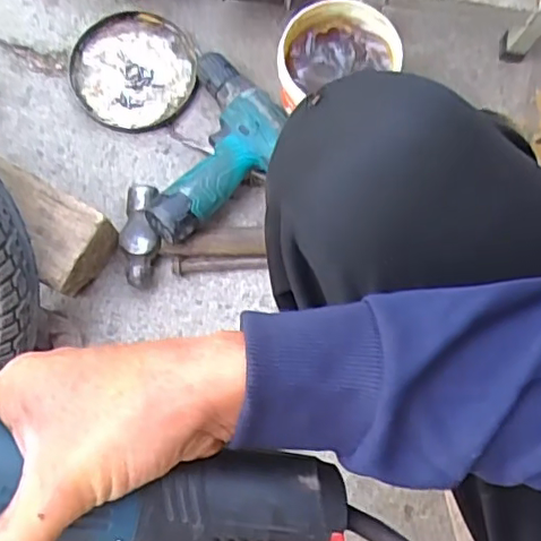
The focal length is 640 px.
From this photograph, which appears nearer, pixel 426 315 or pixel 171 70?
pixel 426 315

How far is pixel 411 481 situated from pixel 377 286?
3.51 inches

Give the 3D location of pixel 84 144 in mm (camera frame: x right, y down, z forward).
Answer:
(-212, -143, 722)

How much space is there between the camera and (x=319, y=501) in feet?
0.988

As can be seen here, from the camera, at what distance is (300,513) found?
29.5cm

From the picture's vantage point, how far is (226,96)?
69.5 cm

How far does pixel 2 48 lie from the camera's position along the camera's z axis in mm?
733

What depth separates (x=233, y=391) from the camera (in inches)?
10.06

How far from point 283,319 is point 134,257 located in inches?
16.17

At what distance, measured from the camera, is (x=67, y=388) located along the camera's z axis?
25.9 centimetres

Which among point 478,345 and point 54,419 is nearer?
point 54,419

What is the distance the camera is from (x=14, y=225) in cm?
55.5

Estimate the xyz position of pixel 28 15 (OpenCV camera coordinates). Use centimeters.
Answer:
(-28.3, -29.8, 74.5)

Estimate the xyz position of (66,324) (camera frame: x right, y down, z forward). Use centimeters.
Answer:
(-21.5, 5.7, 66.1)

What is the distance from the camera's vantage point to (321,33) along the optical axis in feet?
2.225

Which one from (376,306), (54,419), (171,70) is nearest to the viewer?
(54,419)

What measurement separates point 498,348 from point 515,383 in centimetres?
1.7

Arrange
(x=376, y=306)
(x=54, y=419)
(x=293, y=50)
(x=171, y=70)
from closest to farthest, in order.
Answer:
(x=54, y=419), (x=376, y=306), (x=293, y=50), (x=171, y=70)

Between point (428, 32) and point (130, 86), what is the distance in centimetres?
35.4

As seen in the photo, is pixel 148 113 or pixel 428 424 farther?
pixel 148 113

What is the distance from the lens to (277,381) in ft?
0.846

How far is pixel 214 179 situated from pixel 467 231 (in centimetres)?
39.9

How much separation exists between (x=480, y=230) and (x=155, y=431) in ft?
0.563
